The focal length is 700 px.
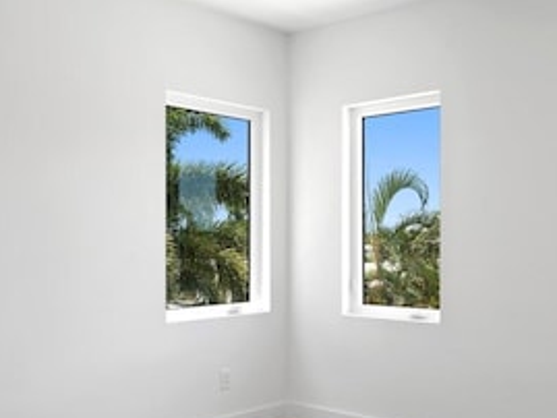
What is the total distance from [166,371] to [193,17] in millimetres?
2111

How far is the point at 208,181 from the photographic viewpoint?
4681 mm

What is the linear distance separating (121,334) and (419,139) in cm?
206

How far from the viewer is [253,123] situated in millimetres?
4898

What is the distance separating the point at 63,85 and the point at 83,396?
5.30ft

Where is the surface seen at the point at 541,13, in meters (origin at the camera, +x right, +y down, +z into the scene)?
(1.38, -1.04, 3.53)

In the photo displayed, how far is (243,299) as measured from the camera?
4.84 metres

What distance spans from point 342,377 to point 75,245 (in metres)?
1.78

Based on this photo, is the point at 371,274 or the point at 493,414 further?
the point at 371,274

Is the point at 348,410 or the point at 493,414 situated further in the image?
the point at 348,410

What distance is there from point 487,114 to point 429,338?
1.34m

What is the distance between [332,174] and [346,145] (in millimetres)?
213

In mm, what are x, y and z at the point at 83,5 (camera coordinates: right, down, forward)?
(-984, -1070, 4032)

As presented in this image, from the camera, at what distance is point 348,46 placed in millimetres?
4573

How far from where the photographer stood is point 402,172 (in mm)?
4423

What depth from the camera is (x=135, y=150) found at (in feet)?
13.9

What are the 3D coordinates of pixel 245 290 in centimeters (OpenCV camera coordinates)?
(-20, 55, 484)

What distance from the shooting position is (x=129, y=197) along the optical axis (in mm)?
4193

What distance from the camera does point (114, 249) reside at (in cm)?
412

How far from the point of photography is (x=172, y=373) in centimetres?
432
